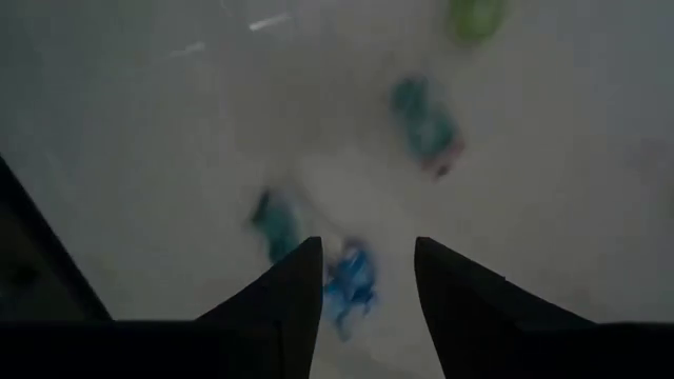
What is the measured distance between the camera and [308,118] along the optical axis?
0.184 metres

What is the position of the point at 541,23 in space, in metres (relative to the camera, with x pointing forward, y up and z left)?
(0.172, 0.085, -0.102)

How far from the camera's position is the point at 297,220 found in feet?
0.666

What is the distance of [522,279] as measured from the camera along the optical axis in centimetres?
22.4

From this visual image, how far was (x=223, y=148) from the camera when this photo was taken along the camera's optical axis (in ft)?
0.616

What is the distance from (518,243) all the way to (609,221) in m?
0.058

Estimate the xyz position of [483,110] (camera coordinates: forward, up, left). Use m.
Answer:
(0.186, 0.044, -0.078)

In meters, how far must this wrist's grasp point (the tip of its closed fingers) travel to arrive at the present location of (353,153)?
0.091

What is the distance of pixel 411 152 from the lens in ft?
0.631

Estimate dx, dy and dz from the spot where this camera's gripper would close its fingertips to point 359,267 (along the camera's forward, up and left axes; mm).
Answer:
(105, -30, -2)

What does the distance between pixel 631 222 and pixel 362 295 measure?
0.574ft

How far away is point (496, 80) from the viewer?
0.181 metres

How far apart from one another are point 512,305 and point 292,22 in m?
0.158

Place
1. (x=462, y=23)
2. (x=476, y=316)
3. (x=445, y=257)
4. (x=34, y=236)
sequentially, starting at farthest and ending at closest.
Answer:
(x=34, y=236)
(x=462, y=23)
(x=445, y=257)
(x=476, y=316)

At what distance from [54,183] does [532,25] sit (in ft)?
0.887

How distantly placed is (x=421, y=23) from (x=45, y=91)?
0.638ft

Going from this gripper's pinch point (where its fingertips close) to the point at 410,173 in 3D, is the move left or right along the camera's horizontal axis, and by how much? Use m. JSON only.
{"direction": "right", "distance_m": 0.030}

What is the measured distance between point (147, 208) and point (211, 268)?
51 mm

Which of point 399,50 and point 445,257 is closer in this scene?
point 445,257

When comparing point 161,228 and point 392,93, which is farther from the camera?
point 161,228

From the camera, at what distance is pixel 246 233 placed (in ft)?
0.671

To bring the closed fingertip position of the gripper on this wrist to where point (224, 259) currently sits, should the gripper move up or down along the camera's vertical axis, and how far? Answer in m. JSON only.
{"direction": "down", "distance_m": 0.024}

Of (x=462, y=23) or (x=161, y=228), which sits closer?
(x=462, y=23)

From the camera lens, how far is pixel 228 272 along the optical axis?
213mm

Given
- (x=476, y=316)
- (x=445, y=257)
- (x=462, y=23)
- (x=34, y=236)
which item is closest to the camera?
(x=476, y=316)

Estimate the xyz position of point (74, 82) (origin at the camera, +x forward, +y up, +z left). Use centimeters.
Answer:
(17.3, 5.5, 13.6)

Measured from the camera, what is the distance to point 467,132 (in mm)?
190
